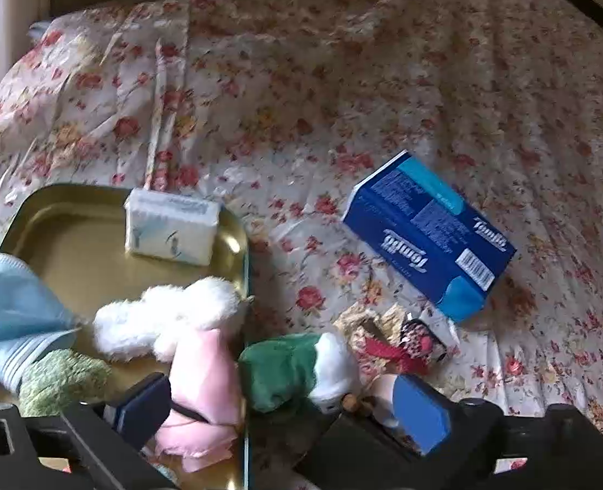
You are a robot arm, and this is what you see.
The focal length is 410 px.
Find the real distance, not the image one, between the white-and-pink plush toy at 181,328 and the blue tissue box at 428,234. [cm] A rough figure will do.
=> Best guess: 22 centimetres.
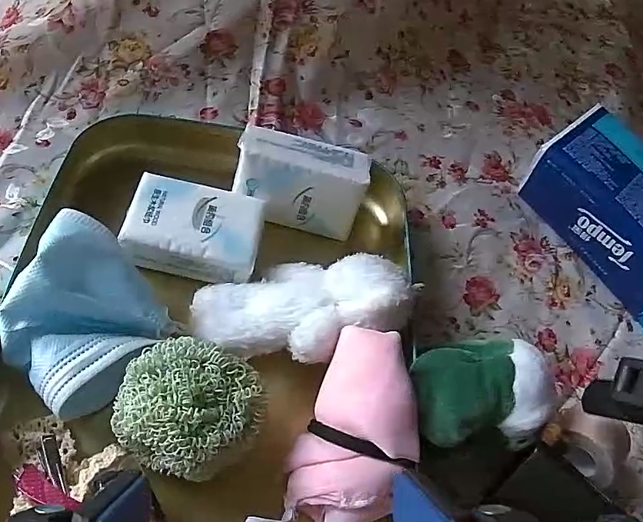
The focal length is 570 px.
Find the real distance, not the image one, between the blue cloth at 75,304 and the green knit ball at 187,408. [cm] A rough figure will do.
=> Best guess: 7 centimetres.
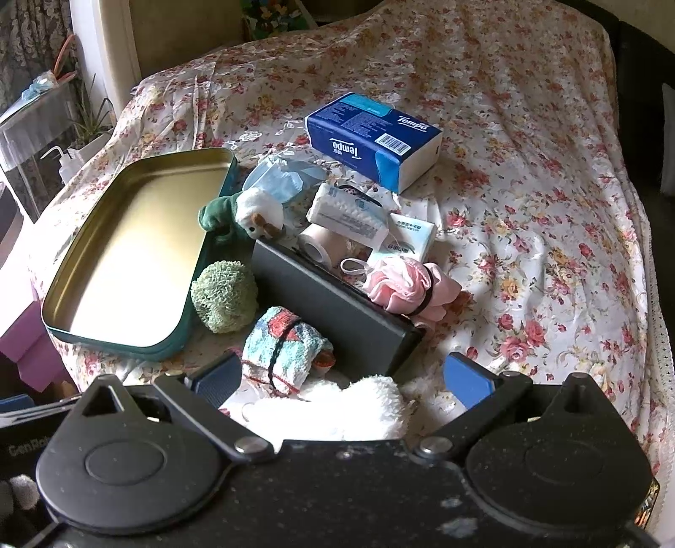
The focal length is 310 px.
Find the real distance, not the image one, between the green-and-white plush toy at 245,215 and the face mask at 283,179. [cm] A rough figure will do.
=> Best guess: 6 centimetres.
